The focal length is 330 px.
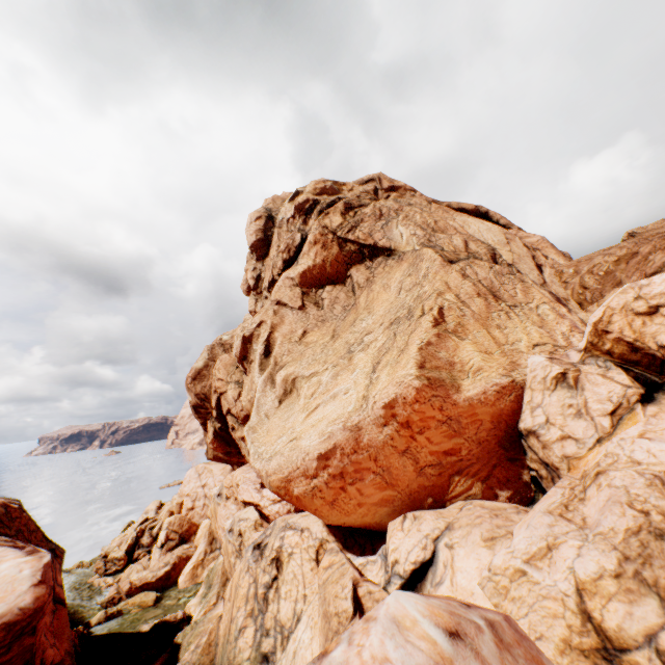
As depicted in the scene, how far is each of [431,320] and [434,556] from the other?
349 inches

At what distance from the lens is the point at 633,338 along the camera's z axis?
36.1 feet

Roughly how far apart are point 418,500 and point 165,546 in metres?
38.3

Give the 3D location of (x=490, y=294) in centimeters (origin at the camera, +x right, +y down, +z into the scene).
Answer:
(812, -194, 1705)

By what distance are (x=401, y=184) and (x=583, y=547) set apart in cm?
3006

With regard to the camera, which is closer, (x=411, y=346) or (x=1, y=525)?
(x=411, y=346)

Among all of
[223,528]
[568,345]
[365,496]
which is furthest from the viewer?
[223,528]

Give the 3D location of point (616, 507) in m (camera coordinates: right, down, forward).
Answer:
(6.25, 3.85, 7.32)

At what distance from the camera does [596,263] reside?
18859 millimetres

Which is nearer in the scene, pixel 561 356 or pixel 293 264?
pixel 561 356

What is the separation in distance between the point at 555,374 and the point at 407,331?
5.76 metres

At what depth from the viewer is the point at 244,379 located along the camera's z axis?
2072 centimetres

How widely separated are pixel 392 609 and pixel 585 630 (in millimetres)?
5229

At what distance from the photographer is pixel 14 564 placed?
15.0m

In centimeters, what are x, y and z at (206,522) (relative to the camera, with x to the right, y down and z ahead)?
(-1565, 2351, 4122)

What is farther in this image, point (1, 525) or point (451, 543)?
point (1, 525)

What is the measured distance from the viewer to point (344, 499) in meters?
12.4

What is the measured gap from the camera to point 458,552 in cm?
961

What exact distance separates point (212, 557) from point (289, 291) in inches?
1326

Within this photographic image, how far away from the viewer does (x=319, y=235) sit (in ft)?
69.7

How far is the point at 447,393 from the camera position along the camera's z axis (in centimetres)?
1287

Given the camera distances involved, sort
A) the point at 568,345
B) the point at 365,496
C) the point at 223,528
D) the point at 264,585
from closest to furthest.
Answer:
the point at 365,496 → the point at 264,585 → the point at 568,345 → the point at 223,528

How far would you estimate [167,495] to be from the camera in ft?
249
